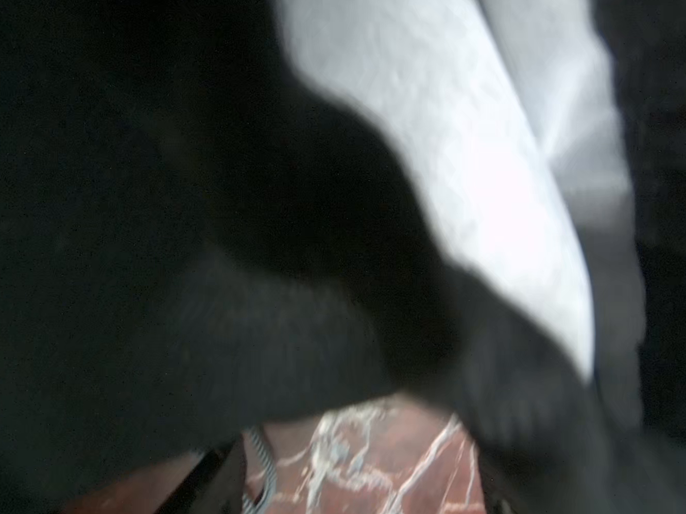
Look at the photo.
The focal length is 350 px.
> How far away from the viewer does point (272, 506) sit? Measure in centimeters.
13.0 centimeters.
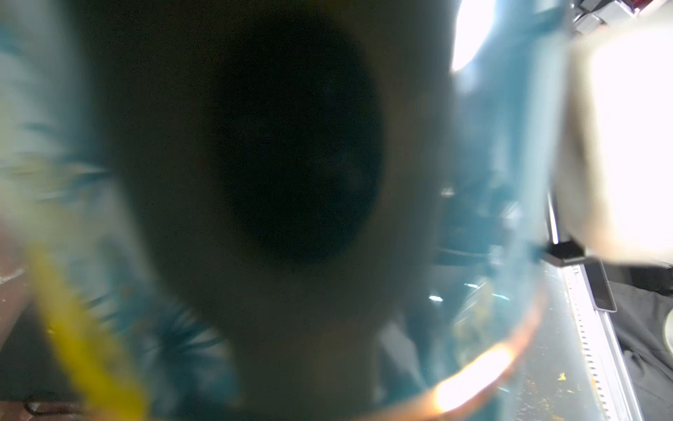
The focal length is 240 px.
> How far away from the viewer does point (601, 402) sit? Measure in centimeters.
47.4 centimeters.
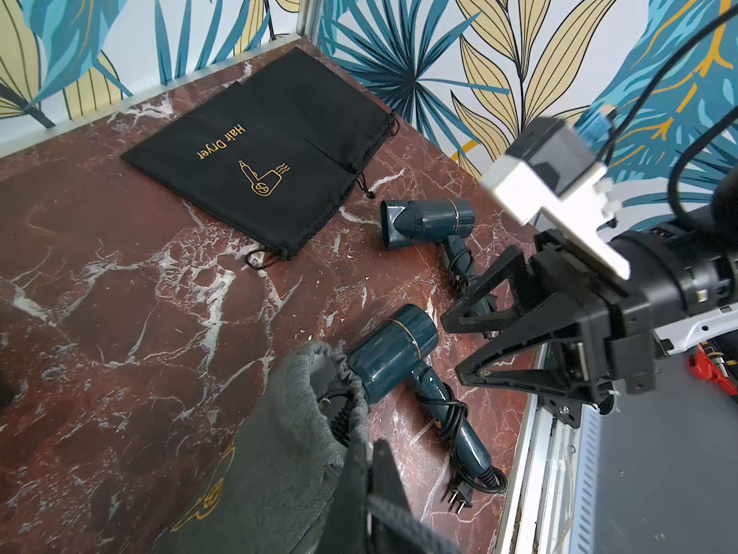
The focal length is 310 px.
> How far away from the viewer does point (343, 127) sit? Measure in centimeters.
55.4 centimeters.
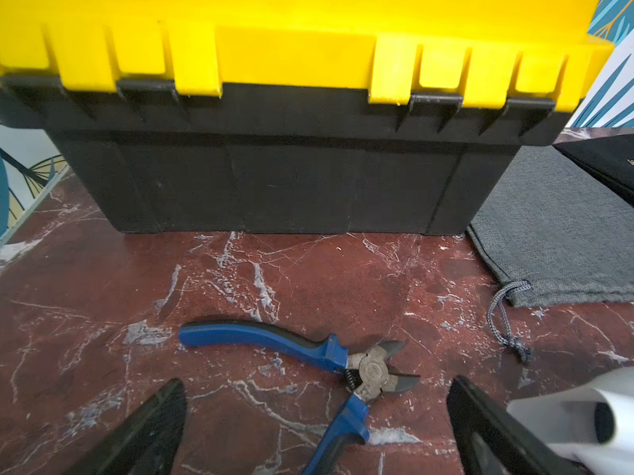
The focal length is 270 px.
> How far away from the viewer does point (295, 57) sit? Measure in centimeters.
13.5 centimeters.
